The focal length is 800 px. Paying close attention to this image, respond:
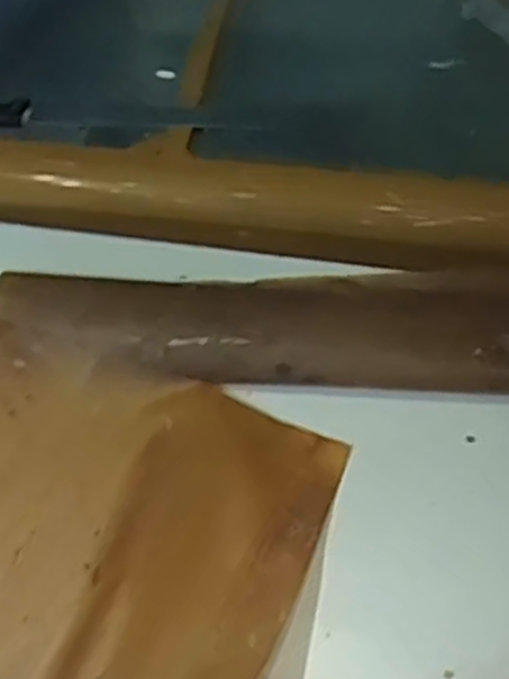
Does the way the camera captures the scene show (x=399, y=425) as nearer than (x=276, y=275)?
Yes

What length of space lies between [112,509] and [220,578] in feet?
0.275

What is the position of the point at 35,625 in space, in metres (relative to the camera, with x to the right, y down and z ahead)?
(-0.128, 0.165, 0.493)

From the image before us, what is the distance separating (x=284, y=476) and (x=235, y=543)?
5.4 cm

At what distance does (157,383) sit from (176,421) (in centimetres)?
2.8

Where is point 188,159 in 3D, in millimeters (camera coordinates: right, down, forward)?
(-52, -142, 623)

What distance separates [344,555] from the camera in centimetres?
50.6

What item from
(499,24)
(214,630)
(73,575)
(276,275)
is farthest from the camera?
(499,24)

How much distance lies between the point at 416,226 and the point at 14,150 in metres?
0.333

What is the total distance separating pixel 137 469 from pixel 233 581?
0.312 ft

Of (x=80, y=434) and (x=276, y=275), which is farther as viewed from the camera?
(x=276, y=275)

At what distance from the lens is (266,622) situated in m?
0.465

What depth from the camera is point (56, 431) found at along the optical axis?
53.0 centimetres

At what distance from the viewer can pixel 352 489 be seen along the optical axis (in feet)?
1.709

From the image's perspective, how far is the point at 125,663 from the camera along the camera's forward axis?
17.64 inches

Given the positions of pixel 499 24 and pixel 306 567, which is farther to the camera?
pixel 499 24

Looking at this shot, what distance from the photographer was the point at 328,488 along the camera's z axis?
0.521 meters

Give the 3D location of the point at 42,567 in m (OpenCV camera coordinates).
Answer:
(-0.128, 0.135, 0.504)

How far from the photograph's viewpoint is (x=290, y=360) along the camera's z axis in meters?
0.535

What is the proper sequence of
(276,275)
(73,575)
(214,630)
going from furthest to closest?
(276,275)
(73,575)
(214,630)

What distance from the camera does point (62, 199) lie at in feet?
2.089

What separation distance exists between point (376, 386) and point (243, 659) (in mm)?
182

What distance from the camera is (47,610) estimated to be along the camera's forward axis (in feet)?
1.629
